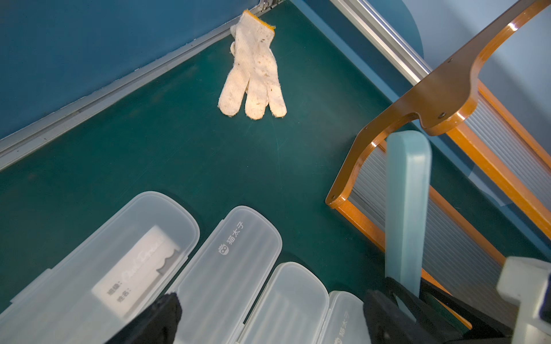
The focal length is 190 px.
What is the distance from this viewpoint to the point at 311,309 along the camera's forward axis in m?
0.216

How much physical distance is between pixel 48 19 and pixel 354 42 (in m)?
0.475

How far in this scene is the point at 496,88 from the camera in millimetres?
365

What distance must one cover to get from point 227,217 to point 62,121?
0.630 feet

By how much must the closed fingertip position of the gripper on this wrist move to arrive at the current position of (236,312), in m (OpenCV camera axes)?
(-0.035, 0.066, 0.095)

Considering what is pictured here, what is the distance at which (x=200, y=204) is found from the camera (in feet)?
0.722

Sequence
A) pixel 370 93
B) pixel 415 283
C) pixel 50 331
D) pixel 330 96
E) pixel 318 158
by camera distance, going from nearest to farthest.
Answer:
1. pixel 50 331
2. pixel 415 283
3. pixel 318 158
4. pixel 330 96
5. pixel 370 93

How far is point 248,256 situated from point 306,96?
27.5 centimetres

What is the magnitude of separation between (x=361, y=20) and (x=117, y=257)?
504 millimetres

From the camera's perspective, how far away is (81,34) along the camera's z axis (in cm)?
20.2

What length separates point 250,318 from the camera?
19.4cm

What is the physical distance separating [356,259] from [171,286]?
0.771 ft

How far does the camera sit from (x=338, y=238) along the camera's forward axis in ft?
0.898

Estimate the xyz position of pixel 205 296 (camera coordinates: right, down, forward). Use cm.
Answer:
(-6.3, 9.8, 18.3)

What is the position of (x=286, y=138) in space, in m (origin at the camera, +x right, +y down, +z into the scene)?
(0.022, -0.067, 0.296)

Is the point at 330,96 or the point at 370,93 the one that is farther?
the point at 370,93

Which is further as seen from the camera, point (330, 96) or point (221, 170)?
point (330, 96)

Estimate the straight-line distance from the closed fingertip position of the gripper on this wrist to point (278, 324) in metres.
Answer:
0.134

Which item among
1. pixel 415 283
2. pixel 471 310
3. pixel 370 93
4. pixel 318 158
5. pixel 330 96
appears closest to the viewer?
pixel 471 310

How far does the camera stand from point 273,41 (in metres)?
0.361

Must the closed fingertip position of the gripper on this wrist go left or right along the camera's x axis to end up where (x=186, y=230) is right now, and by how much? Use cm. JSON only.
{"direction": "left", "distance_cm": 8.8}

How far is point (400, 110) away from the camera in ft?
0.852

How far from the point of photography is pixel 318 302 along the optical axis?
22.1 centimetres

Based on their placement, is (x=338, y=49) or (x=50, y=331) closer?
(x=50, y=331)

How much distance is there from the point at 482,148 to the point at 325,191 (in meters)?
0.166

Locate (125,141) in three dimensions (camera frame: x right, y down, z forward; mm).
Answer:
(-161, -46, 211)

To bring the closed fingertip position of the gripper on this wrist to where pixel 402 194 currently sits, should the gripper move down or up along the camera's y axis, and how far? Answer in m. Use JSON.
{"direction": "up", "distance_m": 0.043}
